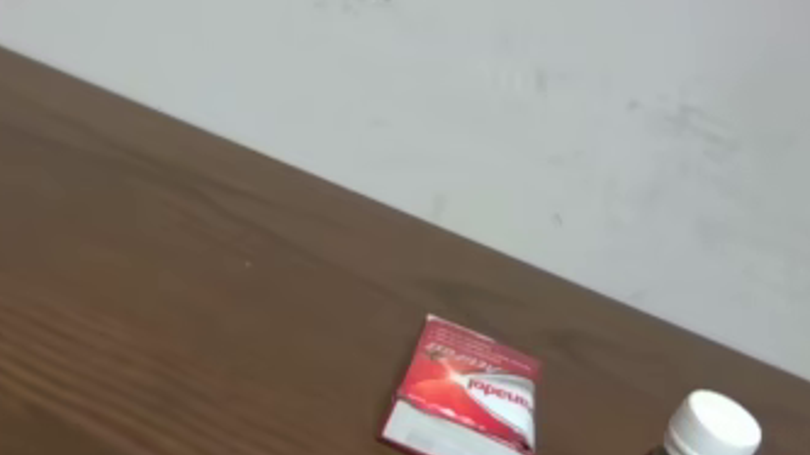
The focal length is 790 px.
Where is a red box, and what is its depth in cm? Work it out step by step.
Position in the image: (458, 422)
Endpoints: (405, 378), (534, 429)
Size in pixels = √((534 - 405)² + (429 - 378)²) = 139 px
True size ≈ 6.5 cm
Distance from the camera = focal length · true size / size in pixels = 790 · 6.5 / 139 = 36.9 cm
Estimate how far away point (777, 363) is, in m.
0.602
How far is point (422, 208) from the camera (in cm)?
60.8
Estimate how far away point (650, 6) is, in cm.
50.4
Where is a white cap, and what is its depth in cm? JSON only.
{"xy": [713, 429], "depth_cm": 27.7}
